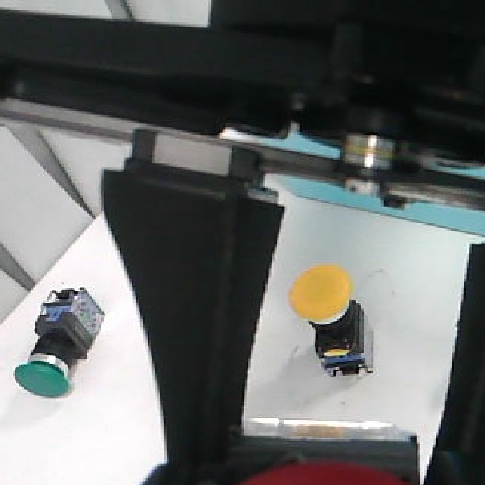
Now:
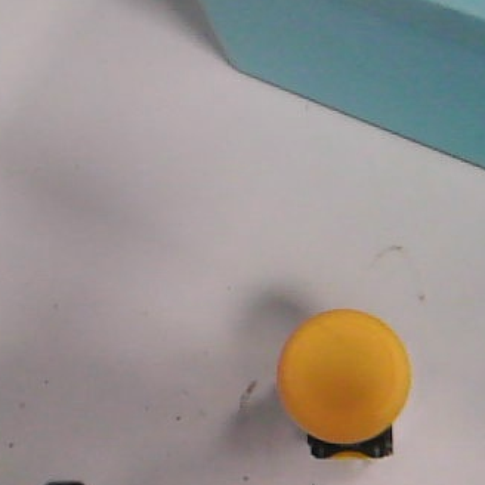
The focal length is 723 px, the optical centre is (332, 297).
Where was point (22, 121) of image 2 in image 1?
hidden
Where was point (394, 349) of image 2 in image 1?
[343, 276]
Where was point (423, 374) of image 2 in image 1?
[392, 331]
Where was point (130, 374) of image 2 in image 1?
hidden
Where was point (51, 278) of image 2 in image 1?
hidden
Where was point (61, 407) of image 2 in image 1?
hidden
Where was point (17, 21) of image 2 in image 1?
hidden
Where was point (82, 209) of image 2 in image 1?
hidden
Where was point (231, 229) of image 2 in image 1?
[290, 272]
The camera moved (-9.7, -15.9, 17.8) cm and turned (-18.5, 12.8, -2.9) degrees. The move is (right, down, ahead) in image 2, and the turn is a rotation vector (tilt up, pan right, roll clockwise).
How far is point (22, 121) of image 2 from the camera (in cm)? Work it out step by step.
Same point in image 1: hidden, so can't triangulate
Depth ≈ 31.8 cm
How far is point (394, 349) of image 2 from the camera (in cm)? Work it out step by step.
Same point in image 1: (343, 276)
Lens distortion: small
Corrected for the turn = (343, 276) rotated by (18.5, -12.8, 2.9) degrees = (181, 24)
Disparity in y = 24 - 349 = -325 px
Pixels from centre = 24 - 297 = -273 px
Depth = (focal length * move down - pixels from centre * move ahead) / disparity = (723 * (-15.9) - (-273) * 17.8) / (-325) = (-11495.7 - (-4859.4)) / (-325) = -6636.3 / (-325) = 20.4 cm
